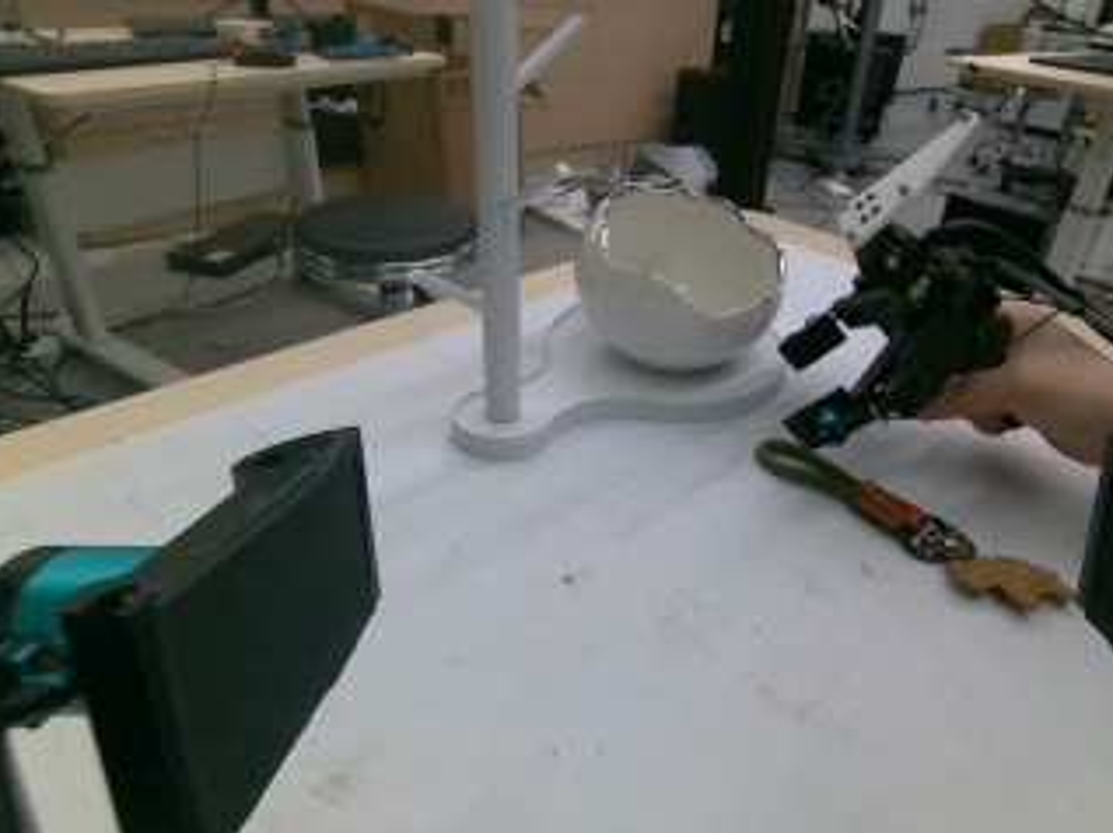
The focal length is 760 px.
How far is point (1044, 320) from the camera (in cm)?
39.9
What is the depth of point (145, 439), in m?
0.418
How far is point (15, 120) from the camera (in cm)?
140.4
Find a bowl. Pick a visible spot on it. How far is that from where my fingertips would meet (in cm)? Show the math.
Where the fingertips would meet: pixel (716, 470), depth ≈ 11.4 cm
Bowl: pixel (691, 239), depth ≈ 53.3 cm
Ahead = object depth − fingertip depth = 53.3 − 11.4 = 41.9 cm
Right of the fingertips ≈ 1.8 cm
Down from the fingertips ≈ -13.4 cm
Straight-line distance = √(ahead² + right² + down²) = √(41.9² + 1.8² + (-13.4)²) = 44.0 cm
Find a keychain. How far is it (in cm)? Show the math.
Location: (1023, 586)
Opposite edges: (756, 453), (1046, 600)
Size in the image = √((1046 − 756)² + (600 − 453)²) = 325 px
Physical size ≈ 16.6 cm
Depth = focal length × physical size / size in the image = 760 × 16.6 / 325 = 38.8 cm
